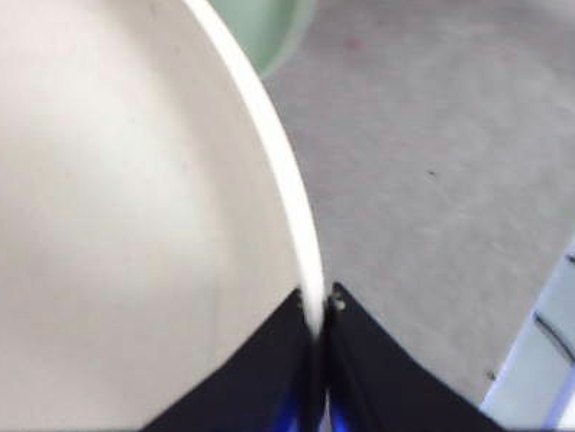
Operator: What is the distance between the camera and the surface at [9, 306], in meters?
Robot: 0.193
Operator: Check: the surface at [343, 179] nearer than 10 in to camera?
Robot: No.
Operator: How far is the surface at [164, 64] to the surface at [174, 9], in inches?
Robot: 0.7
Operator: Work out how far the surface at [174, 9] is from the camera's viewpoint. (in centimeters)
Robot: 13.1
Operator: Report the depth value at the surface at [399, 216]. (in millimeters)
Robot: 507
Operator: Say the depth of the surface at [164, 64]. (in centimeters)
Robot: 14.8
